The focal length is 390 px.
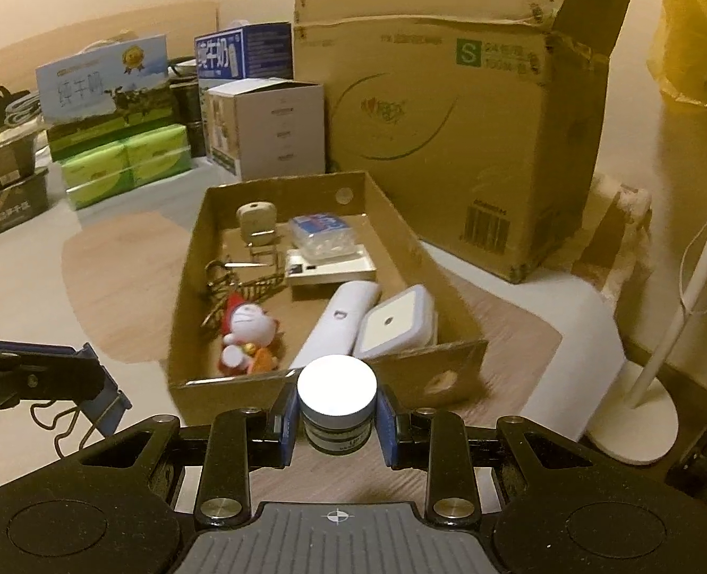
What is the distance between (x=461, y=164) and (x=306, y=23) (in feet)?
1.037

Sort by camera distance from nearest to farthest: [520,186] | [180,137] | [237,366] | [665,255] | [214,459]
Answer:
1. [214,459]
2. [237,366]
3. [520,186]
4. [180,137]
5. [665,255]

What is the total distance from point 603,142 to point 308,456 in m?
0.943

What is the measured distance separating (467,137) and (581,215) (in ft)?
0.928

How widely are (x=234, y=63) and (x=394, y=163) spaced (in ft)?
1.103

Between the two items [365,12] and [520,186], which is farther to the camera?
[365,12]

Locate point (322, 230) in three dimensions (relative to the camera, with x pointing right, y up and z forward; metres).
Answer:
(-0.033, 0.059, 0.415)

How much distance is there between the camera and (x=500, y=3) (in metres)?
0.285

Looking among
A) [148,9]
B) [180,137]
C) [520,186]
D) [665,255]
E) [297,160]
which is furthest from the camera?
[148,9]

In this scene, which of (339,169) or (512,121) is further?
(339,169)

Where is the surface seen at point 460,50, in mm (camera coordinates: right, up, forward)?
(109, 239, 339)

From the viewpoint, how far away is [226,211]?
1.630 feet

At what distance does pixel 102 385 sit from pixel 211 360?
6.83 inches

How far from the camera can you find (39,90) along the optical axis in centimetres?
49.0

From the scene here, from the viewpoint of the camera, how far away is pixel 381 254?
0.462 meters

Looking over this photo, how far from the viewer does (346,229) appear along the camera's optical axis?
42.2 centimetres

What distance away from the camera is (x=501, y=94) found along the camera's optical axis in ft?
1.088

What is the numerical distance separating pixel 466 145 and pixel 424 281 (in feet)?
0.517

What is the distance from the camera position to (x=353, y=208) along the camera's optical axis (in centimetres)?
53.9

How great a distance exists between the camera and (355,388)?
127 mm

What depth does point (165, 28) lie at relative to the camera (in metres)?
1.458

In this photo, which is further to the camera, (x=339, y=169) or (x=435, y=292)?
(x=339, y=169)

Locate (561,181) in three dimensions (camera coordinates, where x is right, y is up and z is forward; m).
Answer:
(0.240, 0.123, 0.403)
